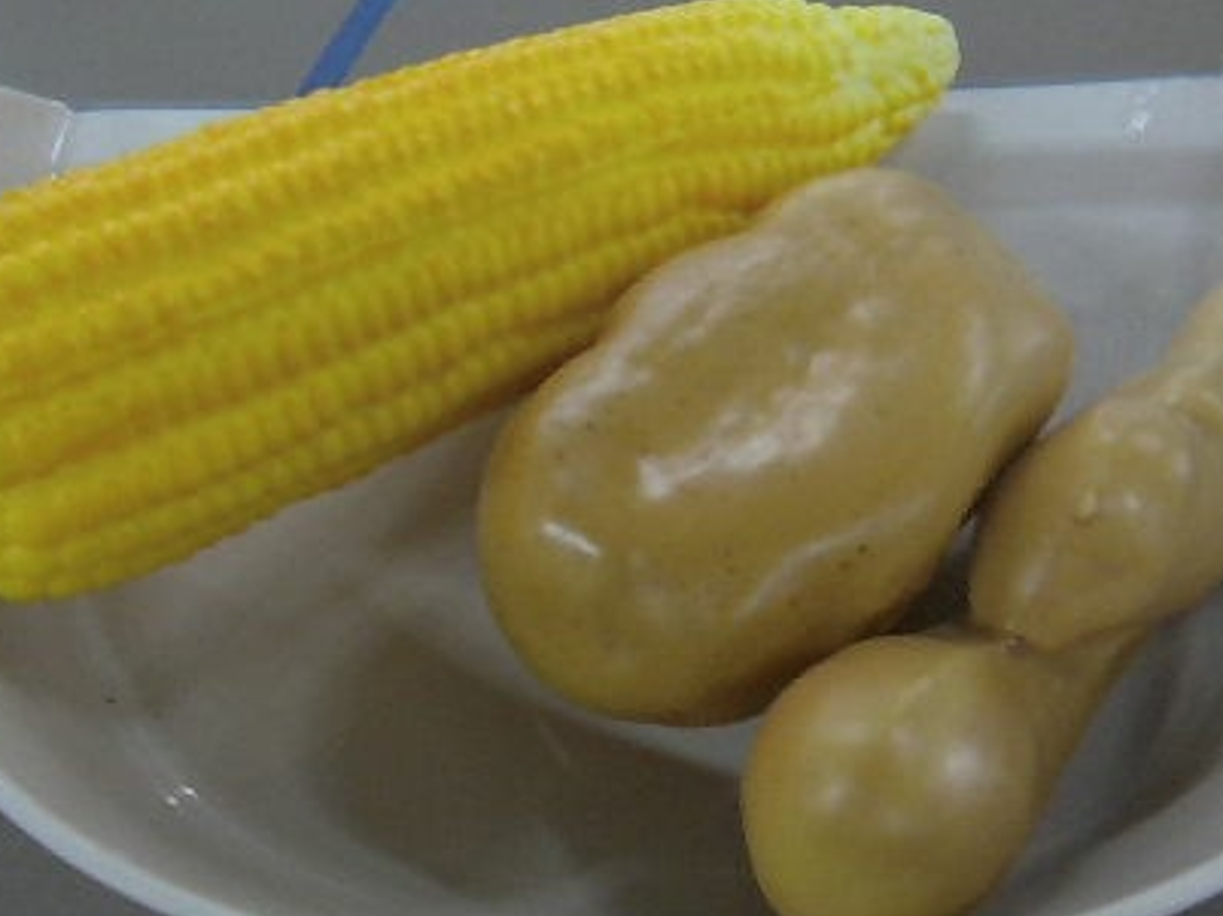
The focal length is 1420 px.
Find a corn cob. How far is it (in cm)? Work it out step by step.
Position in the image: (156, 345)
Endpoints: (226, 120), (355, 475)
Apparent size = √((355 − 226)² + (475 − 120)²) = 378 px
Real size ≈ 4.9 cm
Depth = focal length × real size ÷ apparent size = 1420 × 4.9 ÷ 378 = 18.4 cm
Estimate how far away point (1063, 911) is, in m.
0.157
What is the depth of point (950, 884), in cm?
16.3
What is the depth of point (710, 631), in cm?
17.7
